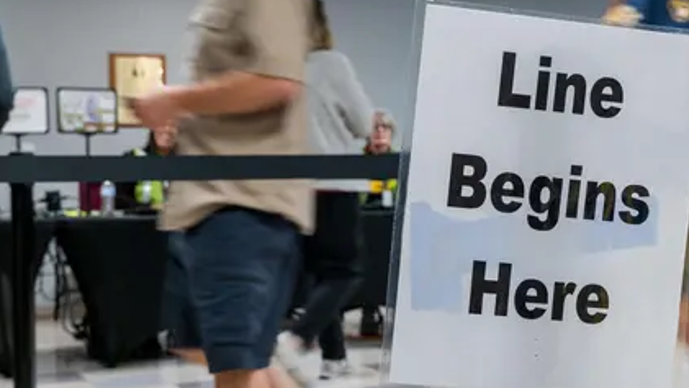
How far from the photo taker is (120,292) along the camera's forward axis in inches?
177

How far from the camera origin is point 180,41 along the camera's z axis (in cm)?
849

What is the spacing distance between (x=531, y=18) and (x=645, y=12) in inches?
61.3

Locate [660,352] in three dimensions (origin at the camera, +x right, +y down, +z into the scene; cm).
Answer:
(20, 10, 69)

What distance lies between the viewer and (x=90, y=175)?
2.31 meters

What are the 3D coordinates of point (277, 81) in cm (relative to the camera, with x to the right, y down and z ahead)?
(-11, -19, 181)

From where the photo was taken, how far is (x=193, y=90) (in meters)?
1.76

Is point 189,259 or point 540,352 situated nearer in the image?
point 540,352

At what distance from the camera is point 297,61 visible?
1843mm

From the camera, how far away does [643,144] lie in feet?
2.21

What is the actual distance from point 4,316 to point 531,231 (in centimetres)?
397

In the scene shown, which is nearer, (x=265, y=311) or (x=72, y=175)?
(x=265, y=311)

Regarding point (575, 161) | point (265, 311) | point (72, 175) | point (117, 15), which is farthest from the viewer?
point (117, 15)

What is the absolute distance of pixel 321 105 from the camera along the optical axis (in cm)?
342

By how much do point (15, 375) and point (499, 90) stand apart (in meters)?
2.08

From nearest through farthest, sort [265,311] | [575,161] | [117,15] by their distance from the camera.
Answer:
[575,161] < [265,311] < [117,15]

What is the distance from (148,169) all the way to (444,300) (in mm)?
1546

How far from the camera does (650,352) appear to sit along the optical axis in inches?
27.1

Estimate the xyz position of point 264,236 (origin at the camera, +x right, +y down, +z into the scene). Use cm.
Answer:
(-13, 7, 184)

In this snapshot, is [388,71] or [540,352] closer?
[540,352]

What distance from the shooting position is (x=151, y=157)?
2.13 metres

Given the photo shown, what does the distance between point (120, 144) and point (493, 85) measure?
310 inches

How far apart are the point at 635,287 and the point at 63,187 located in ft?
26.2
